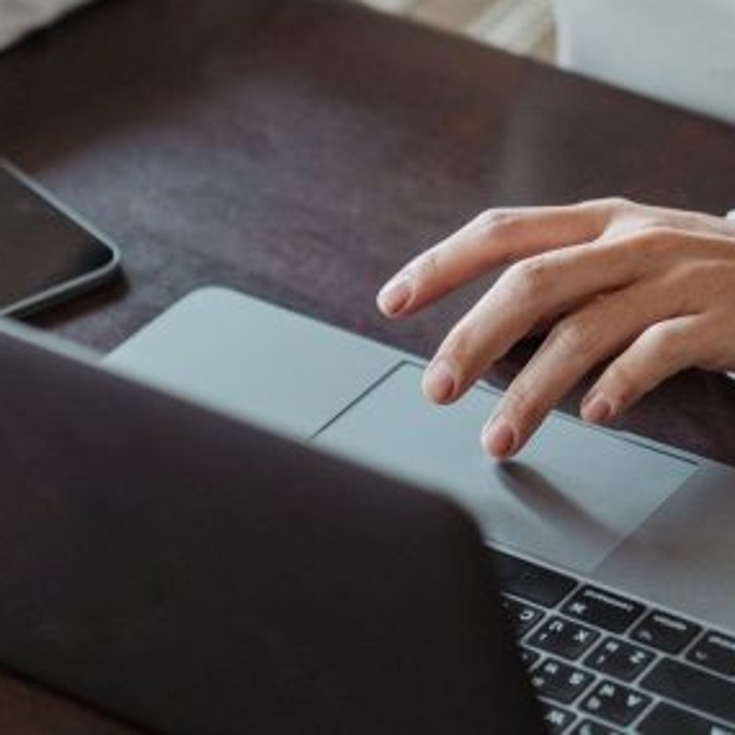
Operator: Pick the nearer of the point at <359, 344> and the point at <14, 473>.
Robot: the point at <14, 473>
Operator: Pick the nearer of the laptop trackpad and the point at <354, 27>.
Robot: the laptop trackpad
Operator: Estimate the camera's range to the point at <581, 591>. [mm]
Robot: 1144mm
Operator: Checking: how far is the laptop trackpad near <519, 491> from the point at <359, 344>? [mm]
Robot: 106mm
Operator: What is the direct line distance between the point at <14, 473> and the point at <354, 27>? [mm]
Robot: 495mm
